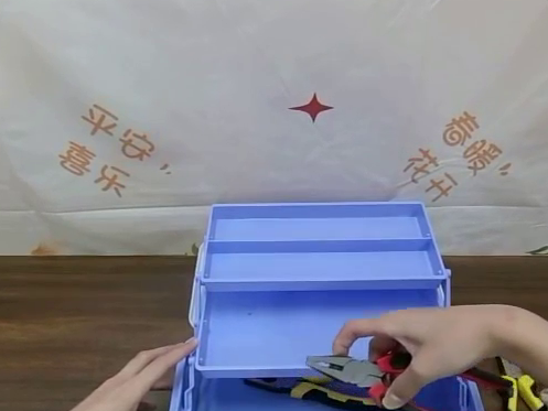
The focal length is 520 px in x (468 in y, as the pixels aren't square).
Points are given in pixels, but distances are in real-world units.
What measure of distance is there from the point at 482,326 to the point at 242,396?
0.915 ft

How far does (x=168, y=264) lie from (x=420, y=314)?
0.416 metres

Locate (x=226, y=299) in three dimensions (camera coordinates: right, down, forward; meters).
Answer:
(-0.049, 0.108, 0.532)

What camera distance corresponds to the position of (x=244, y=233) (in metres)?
0.557

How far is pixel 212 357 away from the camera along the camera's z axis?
47.0cm

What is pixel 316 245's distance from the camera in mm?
543

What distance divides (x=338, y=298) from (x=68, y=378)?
304 millimetres

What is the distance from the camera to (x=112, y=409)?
386 millimetres

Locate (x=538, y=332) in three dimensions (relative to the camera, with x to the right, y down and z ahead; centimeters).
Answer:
(16.4, 8.7, 31.2)

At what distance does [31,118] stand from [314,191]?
31.1cm

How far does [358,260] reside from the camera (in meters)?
0.529

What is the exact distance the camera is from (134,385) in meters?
0.413

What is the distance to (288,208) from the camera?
1.908 feet

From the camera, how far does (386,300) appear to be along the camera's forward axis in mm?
529

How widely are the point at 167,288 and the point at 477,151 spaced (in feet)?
1.356

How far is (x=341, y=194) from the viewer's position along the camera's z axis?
62.5 cm

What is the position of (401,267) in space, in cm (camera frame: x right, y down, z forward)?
(12.8, 6.9, 51.8)
